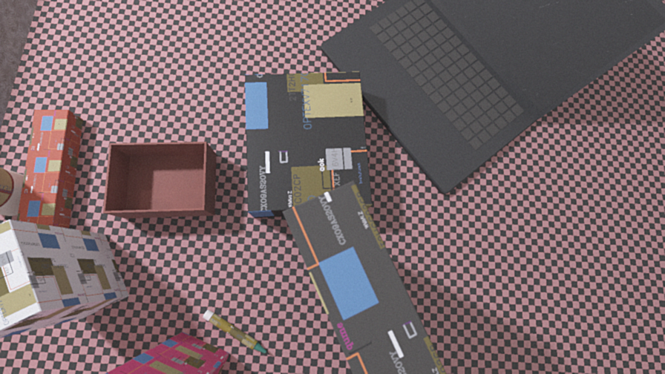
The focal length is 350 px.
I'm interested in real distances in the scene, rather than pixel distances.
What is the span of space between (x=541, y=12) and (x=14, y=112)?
789 mm

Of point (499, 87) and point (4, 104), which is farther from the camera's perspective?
point (4, 104)

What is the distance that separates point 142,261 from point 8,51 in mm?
686

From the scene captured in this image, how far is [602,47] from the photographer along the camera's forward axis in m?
0.489

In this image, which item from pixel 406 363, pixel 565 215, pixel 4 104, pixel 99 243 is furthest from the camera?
pixel 4 104

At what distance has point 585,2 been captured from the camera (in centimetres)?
48.2

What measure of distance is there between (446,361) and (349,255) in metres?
0.359

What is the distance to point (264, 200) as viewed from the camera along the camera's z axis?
458 millimetres

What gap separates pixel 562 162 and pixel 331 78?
395 millimetres

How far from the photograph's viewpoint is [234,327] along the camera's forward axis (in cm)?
47.3

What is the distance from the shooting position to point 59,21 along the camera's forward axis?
1.834 ft

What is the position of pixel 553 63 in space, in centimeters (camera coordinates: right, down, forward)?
(33.1, -18.5, 53.0)

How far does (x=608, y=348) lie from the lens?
51.2 cm

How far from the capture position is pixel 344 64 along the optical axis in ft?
1.855

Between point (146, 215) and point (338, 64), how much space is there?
0.363m

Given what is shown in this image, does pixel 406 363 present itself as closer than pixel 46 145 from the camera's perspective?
Yes

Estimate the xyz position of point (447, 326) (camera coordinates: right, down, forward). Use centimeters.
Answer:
(16.3, 19.9, 50.2)

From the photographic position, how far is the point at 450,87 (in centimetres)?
57.0

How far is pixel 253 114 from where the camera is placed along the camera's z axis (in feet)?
1.581

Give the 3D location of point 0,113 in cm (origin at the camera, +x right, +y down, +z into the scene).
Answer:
(-73.8, -16.4, 78.5)

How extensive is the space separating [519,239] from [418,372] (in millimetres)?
394

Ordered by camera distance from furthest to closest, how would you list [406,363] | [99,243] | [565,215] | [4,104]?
[4,104], [565,215], [99,243], [406,363]

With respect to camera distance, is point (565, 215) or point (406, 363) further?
point (565, 215)
